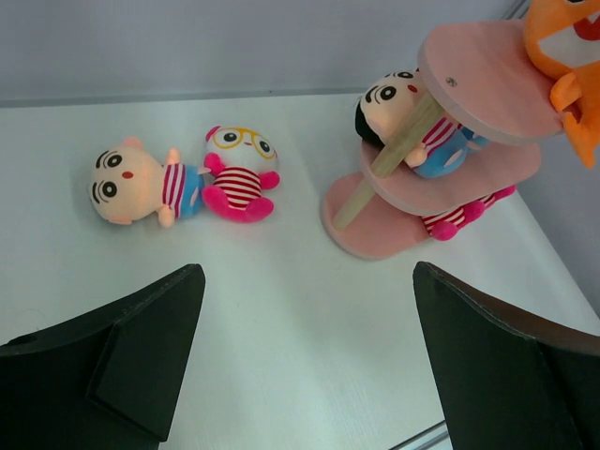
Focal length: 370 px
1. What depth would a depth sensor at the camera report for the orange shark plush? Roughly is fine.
approximately 401 mm
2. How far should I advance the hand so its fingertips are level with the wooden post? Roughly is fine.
approximately 286 mm
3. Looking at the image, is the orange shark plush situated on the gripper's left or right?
right
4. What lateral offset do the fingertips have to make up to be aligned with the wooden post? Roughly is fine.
right by 136 mm
